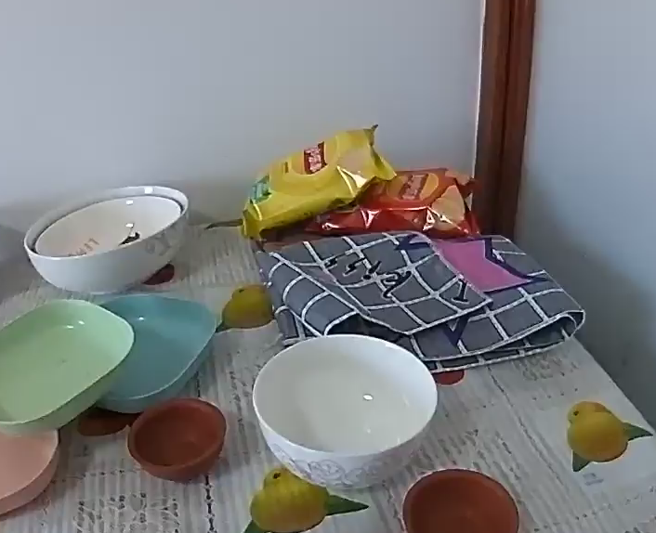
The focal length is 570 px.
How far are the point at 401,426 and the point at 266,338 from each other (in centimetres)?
18.3

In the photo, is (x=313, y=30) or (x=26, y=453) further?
(x=313, y=30)

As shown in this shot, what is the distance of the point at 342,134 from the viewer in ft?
2.195

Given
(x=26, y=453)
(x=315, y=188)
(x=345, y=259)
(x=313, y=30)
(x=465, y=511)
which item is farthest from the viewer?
(x=313, y=30)

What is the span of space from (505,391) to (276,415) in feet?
0.649

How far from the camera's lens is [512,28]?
2.342ft

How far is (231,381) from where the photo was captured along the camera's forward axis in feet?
1.537

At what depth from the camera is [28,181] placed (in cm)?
68.7

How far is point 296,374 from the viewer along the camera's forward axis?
0.407 m

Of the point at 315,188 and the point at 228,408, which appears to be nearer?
the point at 228,408

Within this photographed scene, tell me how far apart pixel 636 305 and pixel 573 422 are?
245 mm

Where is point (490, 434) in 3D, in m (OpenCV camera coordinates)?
(0.123, 0.124, 0.408)

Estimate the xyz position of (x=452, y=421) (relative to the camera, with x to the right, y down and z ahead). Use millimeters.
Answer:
(97, 117, 422)

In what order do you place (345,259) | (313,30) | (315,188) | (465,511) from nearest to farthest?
(465,511) → (345,259) → (315,188) → (313,30)

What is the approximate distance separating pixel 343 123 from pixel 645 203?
0.403m

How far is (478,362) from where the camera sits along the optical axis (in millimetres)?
473

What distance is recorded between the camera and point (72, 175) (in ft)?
2.304

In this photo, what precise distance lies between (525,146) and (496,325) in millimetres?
392

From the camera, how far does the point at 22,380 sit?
42.8 centimetres

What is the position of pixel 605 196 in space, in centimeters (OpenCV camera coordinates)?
(32.4, -9.6, 62.4)

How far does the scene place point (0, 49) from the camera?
1.983 feet

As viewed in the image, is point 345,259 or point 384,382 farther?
point 345,259

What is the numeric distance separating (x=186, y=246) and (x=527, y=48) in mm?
521
